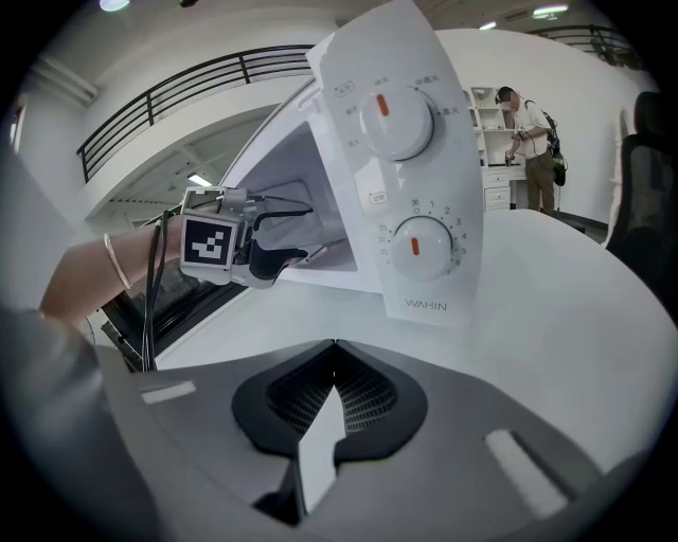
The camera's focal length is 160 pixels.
The spot at (x=340, y=134) sits 3.3 in from the camera.
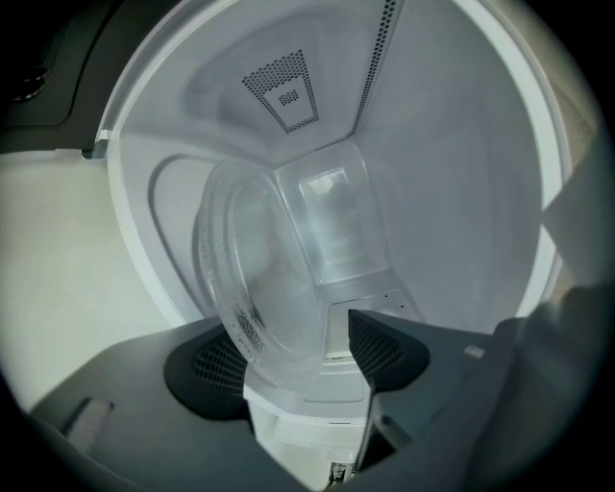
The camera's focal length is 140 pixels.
The spot at (x=397, y=293) sits 8.3 in from the camera.
